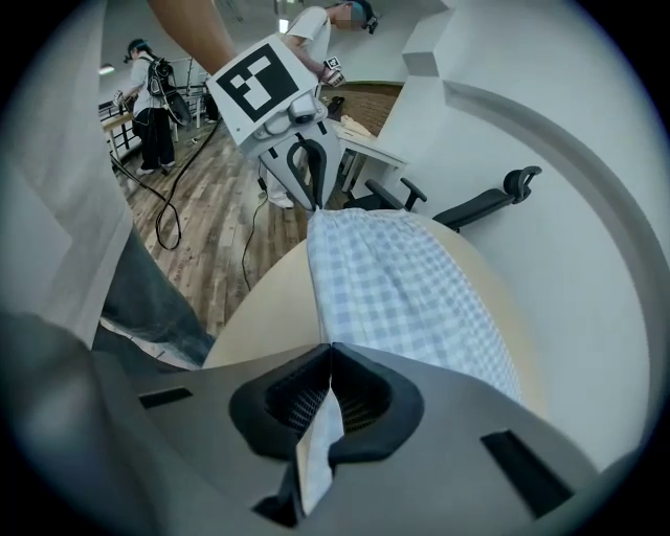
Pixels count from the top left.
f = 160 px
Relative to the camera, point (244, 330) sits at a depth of 123mm.
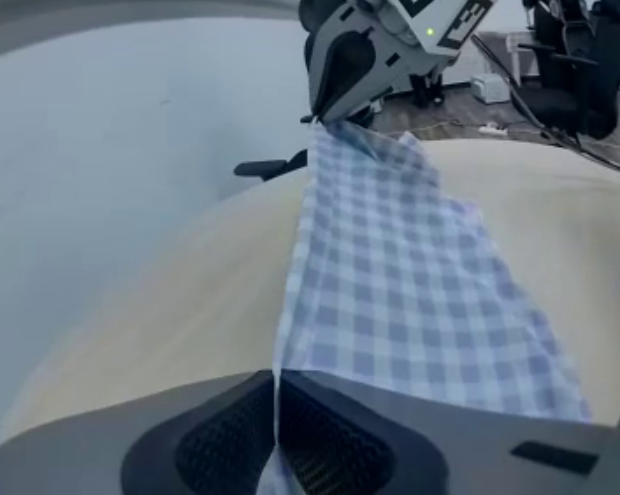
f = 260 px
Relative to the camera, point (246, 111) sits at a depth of 1329mm.
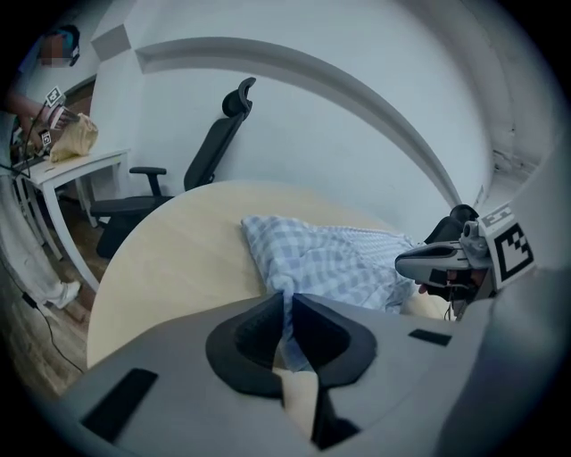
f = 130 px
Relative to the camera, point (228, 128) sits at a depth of 387mm.
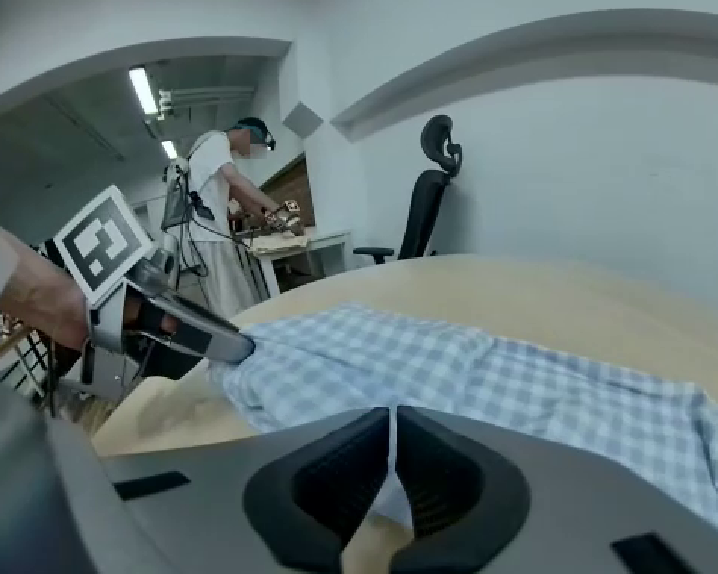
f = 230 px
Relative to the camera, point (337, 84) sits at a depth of 1157mm.
